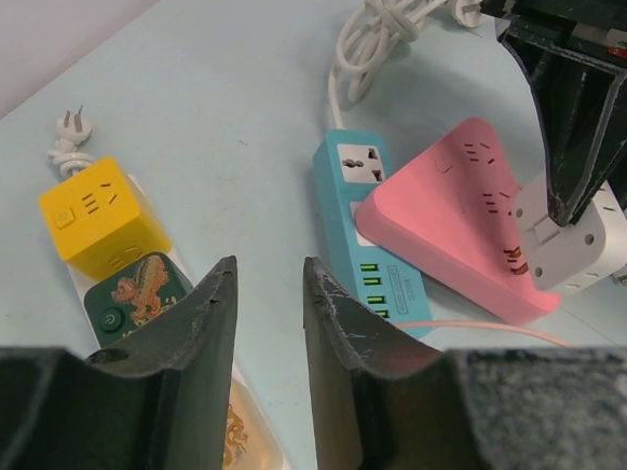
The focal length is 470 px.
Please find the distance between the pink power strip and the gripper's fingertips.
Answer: 18.6 cm
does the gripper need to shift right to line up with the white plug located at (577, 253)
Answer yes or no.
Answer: yes
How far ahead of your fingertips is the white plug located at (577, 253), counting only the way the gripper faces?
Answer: 5.1 cm
